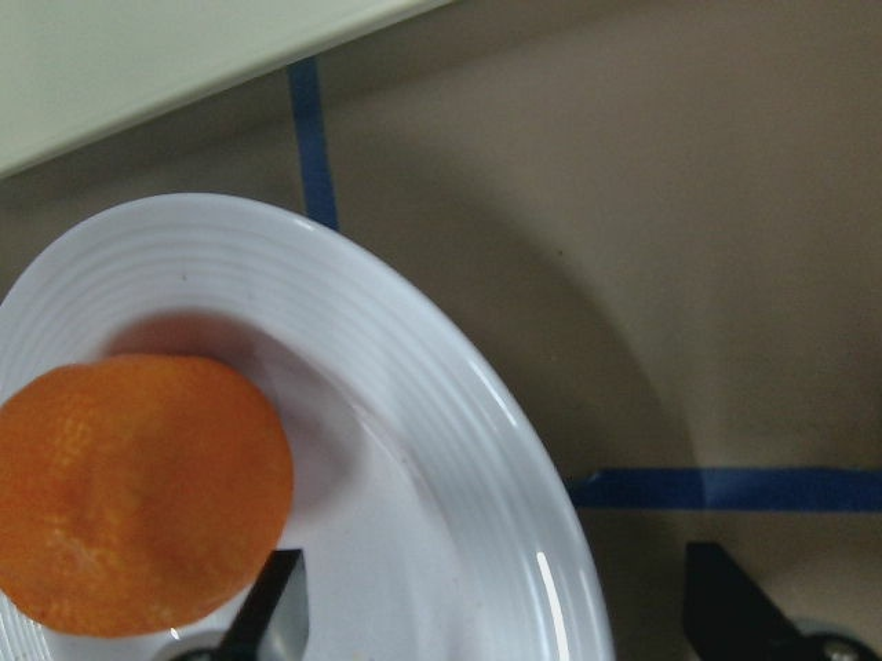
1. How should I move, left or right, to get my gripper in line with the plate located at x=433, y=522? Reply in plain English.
To line up with the plate located at x=433, y=522, the gripper must shift left.
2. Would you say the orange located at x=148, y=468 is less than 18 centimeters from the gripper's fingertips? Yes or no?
yes
